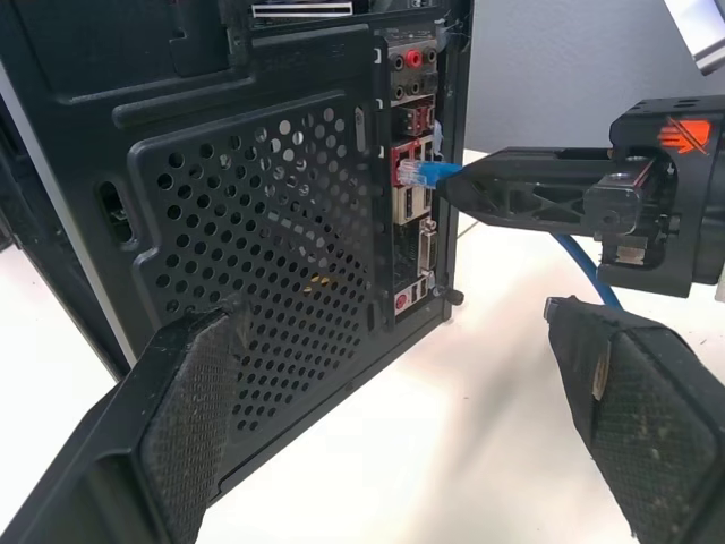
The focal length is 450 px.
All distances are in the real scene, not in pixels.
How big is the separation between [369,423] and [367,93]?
16.9cm

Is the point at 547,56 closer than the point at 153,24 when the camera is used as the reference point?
No

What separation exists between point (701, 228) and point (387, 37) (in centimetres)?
13.4

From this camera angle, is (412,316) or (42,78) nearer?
(42,78)

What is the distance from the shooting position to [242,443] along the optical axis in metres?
0.206

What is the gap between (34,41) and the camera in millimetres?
103

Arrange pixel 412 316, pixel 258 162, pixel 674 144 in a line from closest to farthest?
1. pixel 674 144
2. pixel 258 162
3. pixel 412 316

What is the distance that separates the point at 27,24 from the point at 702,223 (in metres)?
0.188

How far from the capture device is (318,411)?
0.791 feet

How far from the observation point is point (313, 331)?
0.707 ft

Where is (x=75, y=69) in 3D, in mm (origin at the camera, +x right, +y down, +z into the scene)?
(-73, -52, 110)

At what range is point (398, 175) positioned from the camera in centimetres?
22.1

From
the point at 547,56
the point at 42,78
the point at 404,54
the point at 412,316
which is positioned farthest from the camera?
the point at 547,56

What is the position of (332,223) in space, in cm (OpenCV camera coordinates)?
(-1.4, -2.3, 19.8)

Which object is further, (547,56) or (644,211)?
(547,56)

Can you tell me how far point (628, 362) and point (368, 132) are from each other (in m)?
0.150

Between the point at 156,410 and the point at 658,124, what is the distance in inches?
5.98

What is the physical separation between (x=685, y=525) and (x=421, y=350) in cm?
23.1

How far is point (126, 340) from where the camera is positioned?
14.8cm

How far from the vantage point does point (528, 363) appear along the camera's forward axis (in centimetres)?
27.5

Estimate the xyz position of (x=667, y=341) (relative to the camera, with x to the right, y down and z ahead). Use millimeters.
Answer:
(48, 11, 70)

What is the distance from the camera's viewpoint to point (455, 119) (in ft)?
0.783

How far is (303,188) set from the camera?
18.0cm
